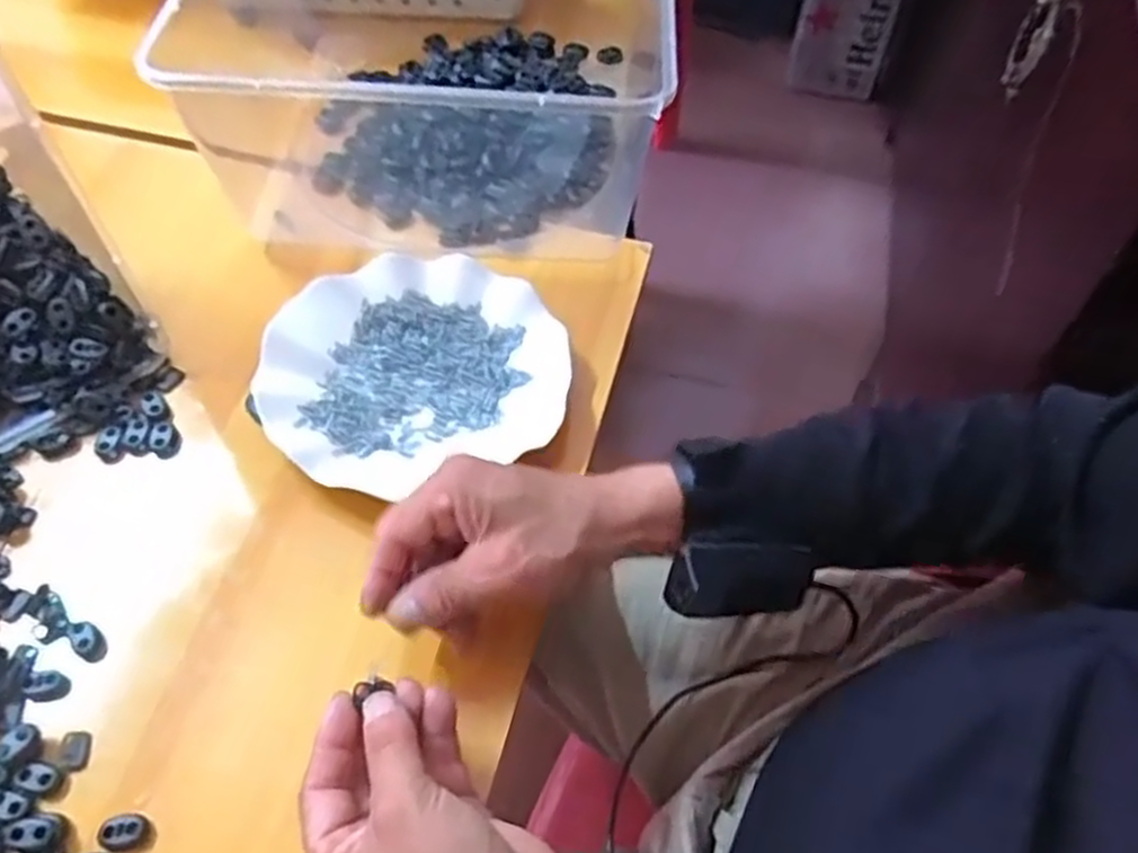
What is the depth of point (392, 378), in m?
0.520
